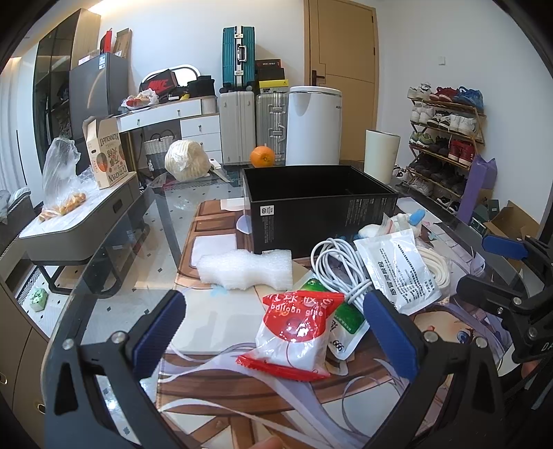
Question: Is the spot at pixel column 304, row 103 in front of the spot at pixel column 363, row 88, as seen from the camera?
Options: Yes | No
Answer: Yes

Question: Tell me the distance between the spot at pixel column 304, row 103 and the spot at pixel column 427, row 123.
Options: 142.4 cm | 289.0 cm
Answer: 142.4 cm

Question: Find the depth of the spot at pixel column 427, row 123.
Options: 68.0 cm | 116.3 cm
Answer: 116.3 cm

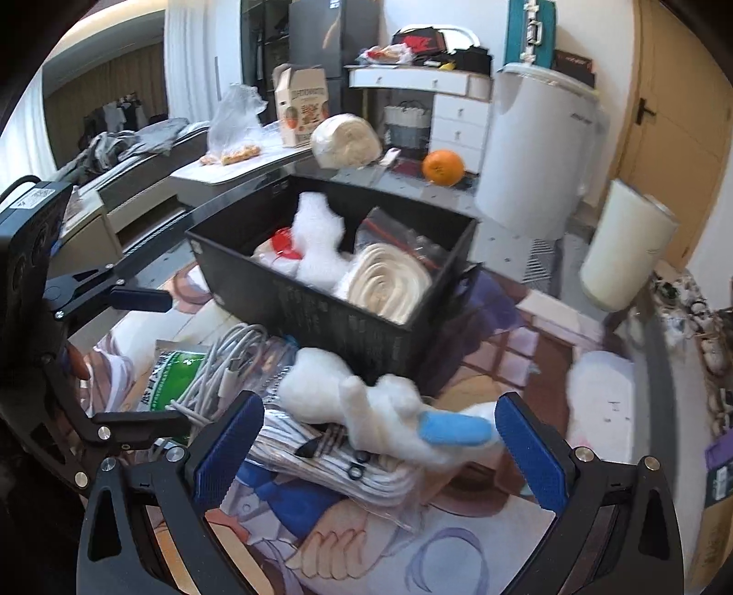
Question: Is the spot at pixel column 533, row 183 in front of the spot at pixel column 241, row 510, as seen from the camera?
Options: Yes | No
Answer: No

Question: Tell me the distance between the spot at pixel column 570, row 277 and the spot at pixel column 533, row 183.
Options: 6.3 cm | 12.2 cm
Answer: 12.2 cm

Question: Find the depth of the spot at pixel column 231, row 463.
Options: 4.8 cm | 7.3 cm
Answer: 7.3 cm

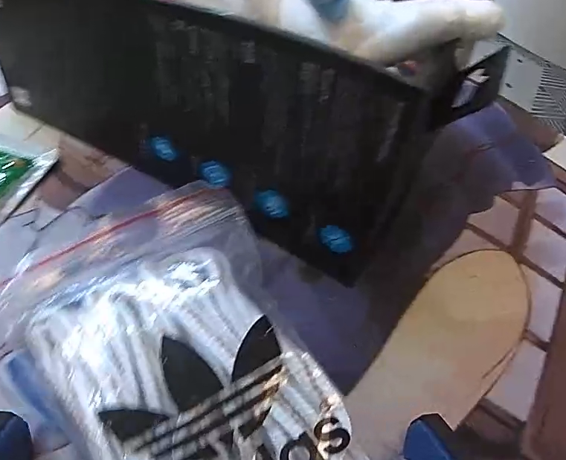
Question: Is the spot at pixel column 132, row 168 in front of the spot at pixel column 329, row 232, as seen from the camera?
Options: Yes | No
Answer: No

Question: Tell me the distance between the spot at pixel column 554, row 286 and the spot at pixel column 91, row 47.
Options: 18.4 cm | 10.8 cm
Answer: 18.4 cm

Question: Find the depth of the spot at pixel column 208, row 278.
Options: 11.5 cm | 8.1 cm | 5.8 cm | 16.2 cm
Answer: 11.5 cm

